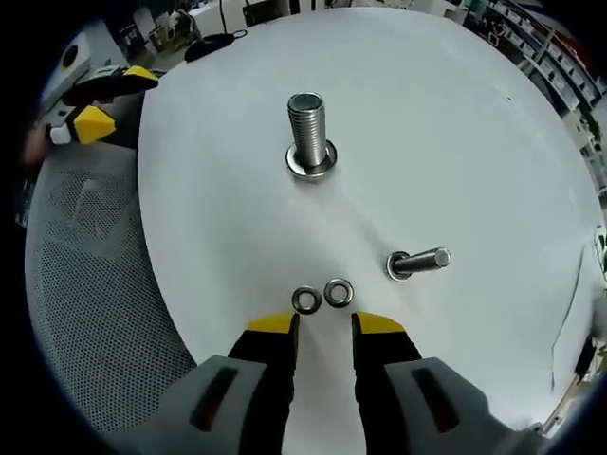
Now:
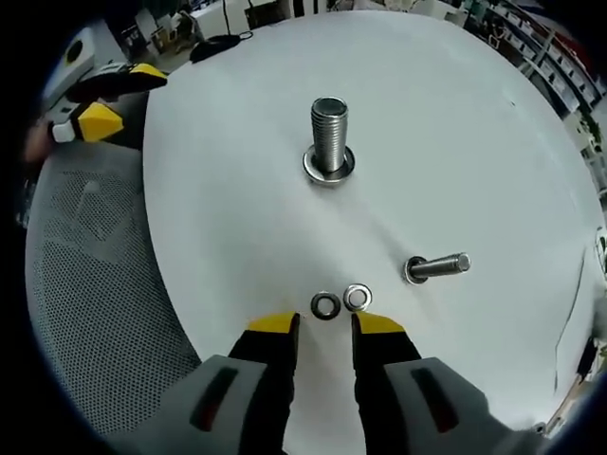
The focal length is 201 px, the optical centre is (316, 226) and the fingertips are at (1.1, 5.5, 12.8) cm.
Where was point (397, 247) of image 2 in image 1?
[381, 242]
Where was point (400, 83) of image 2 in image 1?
[392, 78]
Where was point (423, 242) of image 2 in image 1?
[409, 236]
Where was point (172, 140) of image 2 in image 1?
[165, 140]
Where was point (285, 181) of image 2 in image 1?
[270, 177]
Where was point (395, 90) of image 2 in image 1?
[386, 85]
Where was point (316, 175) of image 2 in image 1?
[298, 171]
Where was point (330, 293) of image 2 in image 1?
[311, 288]
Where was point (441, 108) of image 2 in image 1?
[433, 103]
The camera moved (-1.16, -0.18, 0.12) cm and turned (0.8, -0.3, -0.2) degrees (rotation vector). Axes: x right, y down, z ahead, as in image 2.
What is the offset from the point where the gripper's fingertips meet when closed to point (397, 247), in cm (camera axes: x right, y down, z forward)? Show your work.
Match in image 1: (381, 242)
Lens distortion: too large to triangulate
Estimated depth: about 13.5 cm
Right of the camera: about 5.9 cm
Down from the camera: about 1.6 cm
Offset = (right, down, depth) - fingertips = (5.9, 1.6, 13.5) - (1.1, 5.5, 12.8) = (4.8, -3.9, 0.7) cm
Between the fingers? no
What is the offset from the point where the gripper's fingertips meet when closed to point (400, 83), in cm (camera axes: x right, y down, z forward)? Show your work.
Match in image 1: (392, 78)
Lens distortion: too large to triangulate
Estimated depth: about 18.5 cm
Right of the camera: about 10.4 cm
Down from the camera: about -17.6 cm
Offset = (right, down, depth) - fingertips = (10.4, -17.6, 18.5) - (1.1, 5.5, 12.8) = (9.3, -23.1, 5.7) cm
Between the fingers? no
